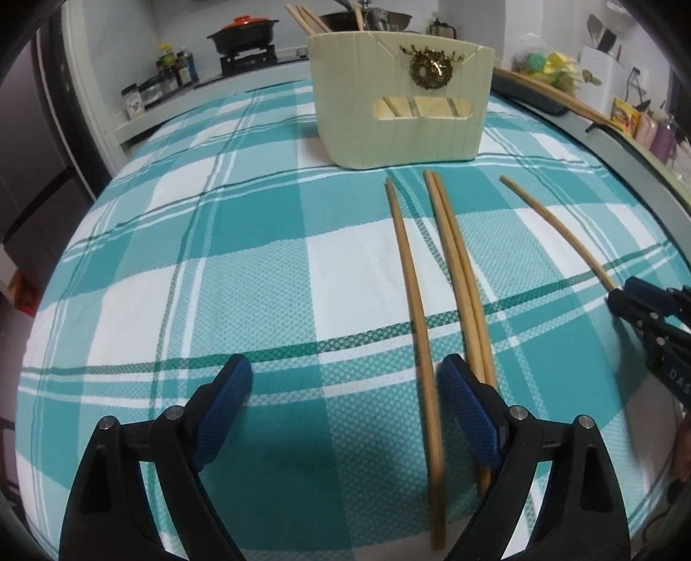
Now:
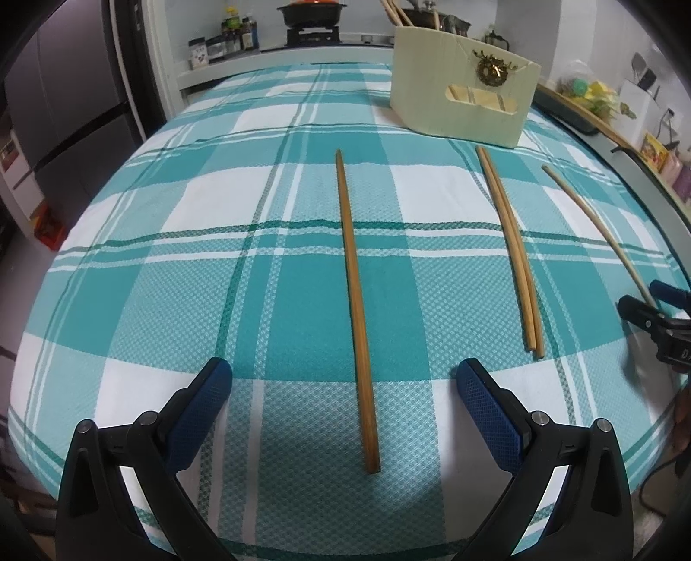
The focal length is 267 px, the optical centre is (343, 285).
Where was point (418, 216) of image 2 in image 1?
[337, 327]
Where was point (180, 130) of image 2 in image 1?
[106, 209]
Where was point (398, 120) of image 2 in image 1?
[326, 155]
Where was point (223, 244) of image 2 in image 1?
[135, 388]
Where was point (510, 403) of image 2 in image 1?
on the gripper
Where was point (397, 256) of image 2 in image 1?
[309, 401]
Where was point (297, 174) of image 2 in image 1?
[197, 278]
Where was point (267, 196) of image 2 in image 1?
[168, 318]
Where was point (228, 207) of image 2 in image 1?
[135, 335]
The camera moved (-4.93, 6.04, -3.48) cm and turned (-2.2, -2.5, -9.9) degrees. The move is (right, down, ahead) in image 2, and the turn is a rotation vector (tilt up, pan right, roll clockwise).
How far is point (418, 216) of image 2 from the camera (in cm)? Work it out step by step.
Same point in image 1: (337, 327)
Lens distortion: small
Corrected for the turn = (337, 327) rotated by (2.2, 2.5, 9.9) degrees = (342, 316)
Parallax in y = 316 − 216 = 100 px
Pixels from centre = 316 − 285 = 31 px
Depth = (focal length × move down − pixels from centre × move ahead) ÷ parallax = (267 × 6.04 − 31 × (-3.48)) ÷ 100 = (1612.68 − (-107.88)) ÷ 100 = 1720.56 ÷ 100 = 17.2 cm
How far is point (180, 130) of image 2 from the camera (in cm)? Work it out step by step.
Same point in image 1: (106, 209)
Lens distortion: too large to triangulate
Depth ≈ 29.2 cm
